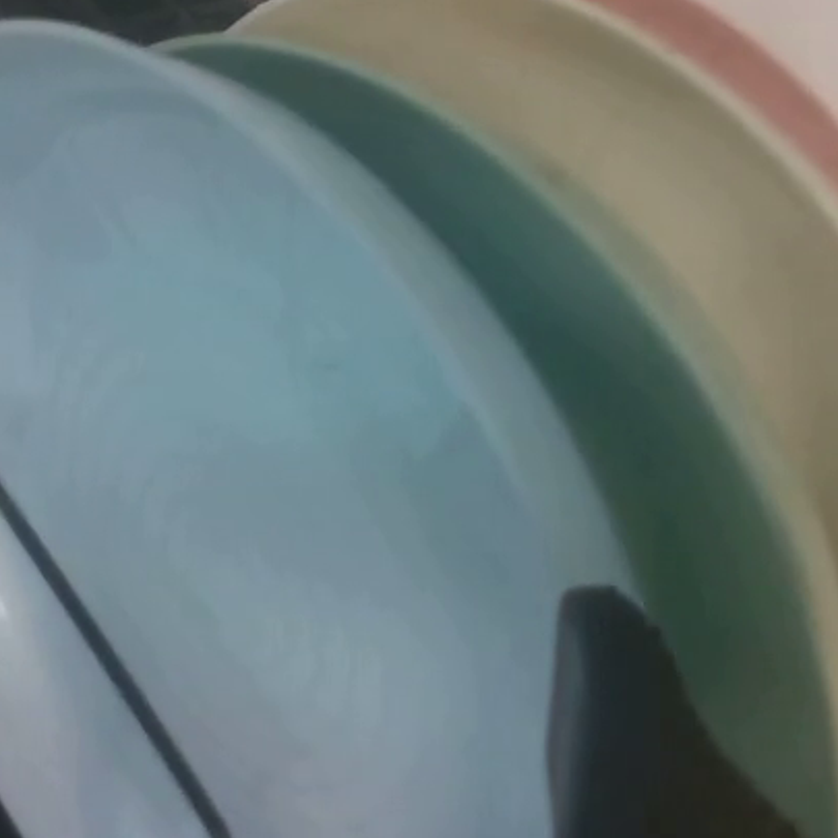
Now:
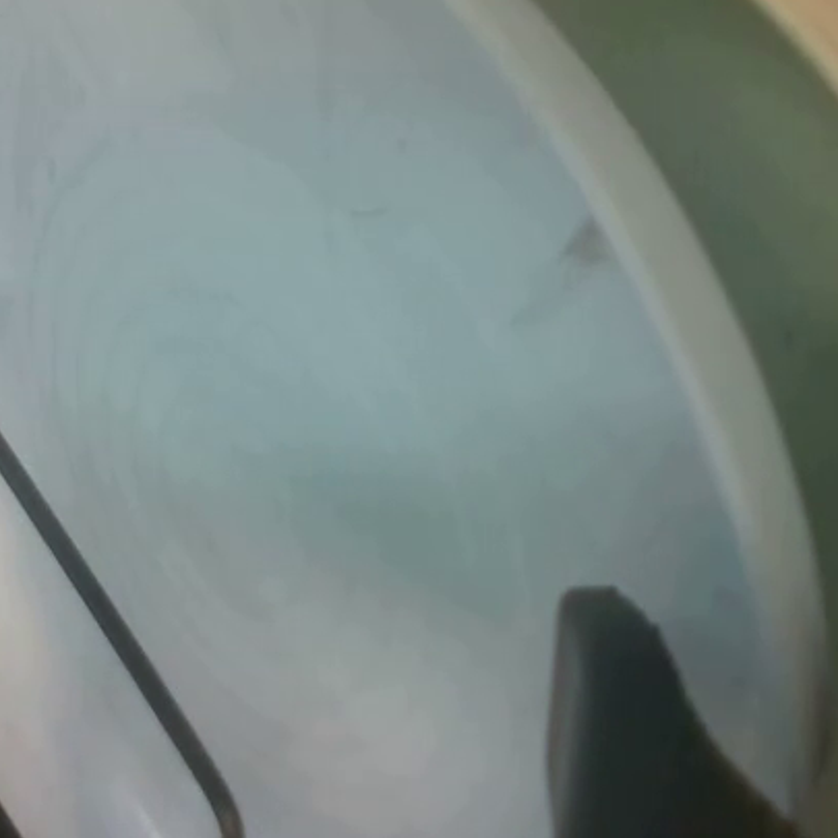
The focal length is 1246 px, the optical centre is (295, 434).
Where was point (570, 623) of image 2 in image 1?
on the gripper
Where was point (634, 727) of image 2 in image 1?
on the gripper
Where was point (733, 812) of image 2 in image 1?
on the gripper
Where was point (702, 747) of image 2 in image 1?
on the gripper
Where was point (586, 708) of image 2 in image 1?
on the gripper
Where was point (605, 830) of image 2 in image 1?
on the gripper
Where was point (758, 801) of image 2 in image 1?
on the gripper
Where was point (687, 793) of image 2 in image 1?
on the gripper
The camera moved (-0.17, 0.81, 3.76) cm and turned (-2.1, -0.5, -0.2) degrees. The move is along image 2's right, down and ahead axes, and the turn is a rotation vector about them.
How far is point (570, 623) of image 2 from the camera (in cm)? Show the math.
In image 1: it moves with the camera, so can't triangulate
Estimated depth ≈ 11.0 cm
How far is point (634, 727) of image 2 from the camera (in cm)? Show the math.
In image 1: it moves with the camera, so can't triangulate
Estimated depth ≈ 8.6 cm
